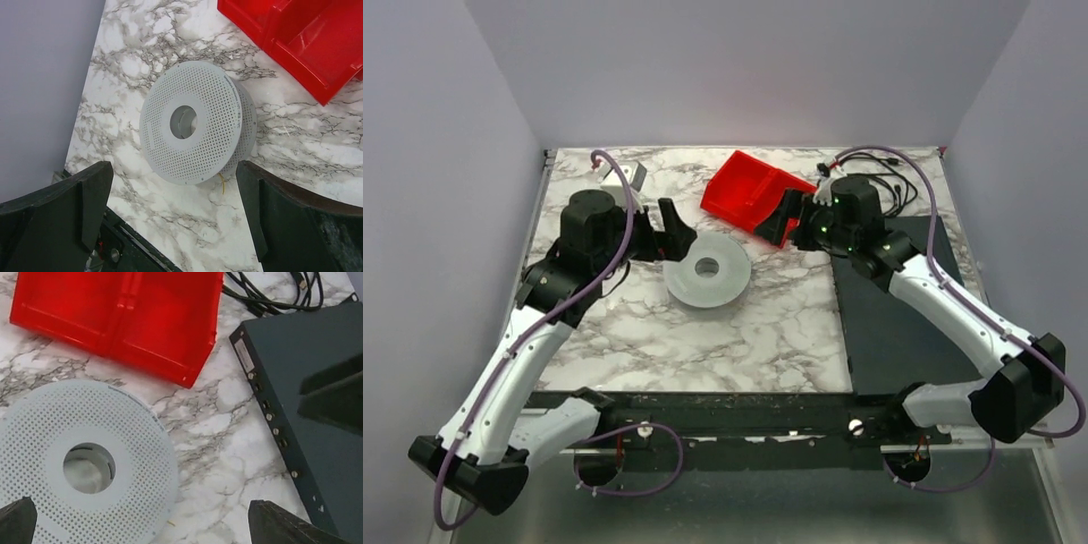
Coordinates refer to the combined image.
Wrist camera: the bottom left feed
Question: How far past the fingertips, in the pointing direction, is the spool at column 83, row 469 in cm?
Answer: 20.3

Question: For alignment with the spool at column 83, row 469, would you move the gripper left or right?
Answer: left

